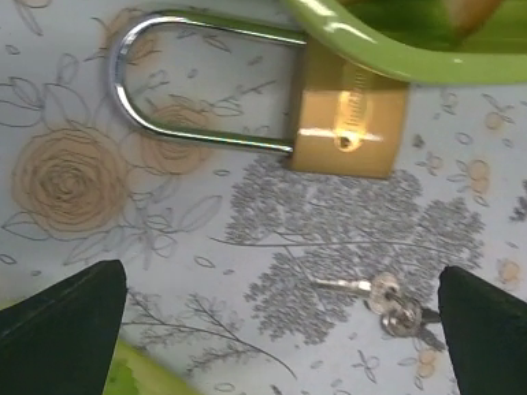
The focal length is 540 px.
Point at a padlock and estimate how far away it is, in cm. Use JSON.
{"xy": [348, 111], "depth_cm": 20.6}
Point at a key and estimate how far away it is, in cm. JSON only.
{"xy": [379, 290], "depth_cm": 24.9}
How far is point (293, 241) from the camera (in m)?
0.230
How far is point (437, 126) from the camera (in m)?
0.240
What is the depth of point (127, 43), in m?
0.185
